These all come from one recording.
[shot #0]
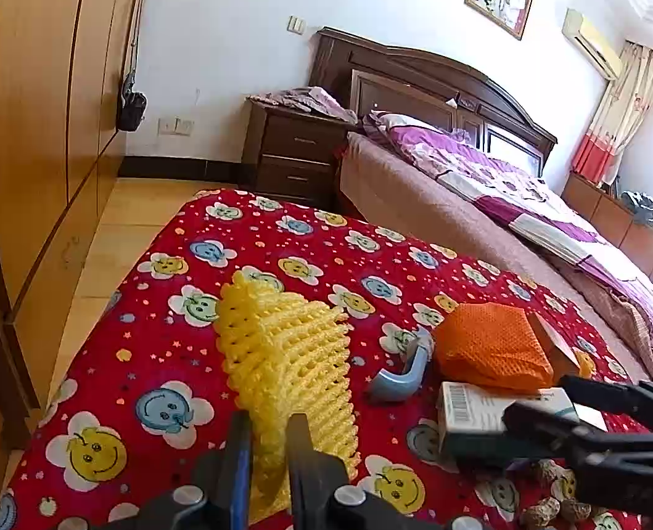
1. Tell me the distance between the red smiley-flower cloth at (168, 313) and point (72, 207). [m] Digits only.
0.77
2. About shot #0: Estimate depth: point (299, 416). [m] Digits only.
0.11
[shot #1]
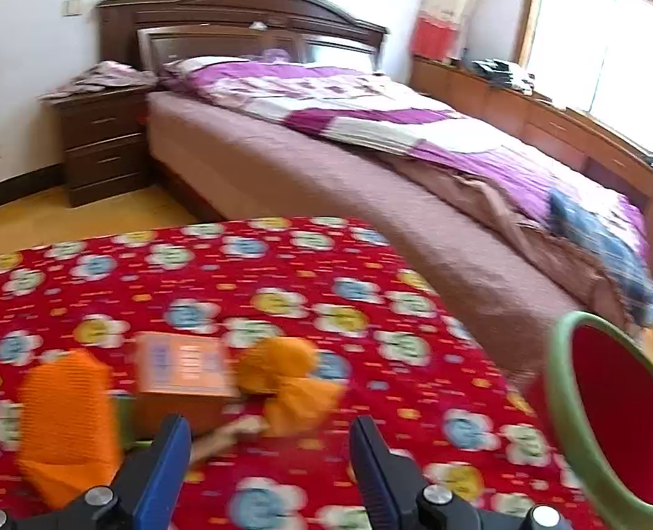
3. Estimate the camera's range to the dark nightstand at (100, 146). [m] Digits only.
1.40
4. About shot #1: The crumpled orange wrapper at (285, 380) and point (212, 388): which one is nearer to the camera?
point (212, 388)
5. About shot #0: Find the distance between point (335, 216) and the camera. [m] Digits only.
0.44
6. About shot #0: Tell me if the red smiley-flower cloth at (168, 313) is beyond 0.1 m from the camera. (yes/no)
Yes
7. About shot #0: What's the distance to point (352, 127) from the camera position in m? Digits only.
1.79
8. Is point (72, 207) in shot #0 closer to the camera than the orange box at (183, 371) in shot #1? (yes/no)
No
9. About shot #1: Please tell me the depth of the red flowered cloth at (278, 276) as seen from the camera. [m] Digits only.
0.34
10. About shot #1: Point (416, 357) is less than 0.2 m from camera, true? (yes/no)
No
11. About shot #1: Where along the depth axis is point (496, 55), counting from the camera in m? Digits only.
2.80
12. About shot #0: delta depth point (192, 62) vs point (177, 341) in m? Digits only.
1.42
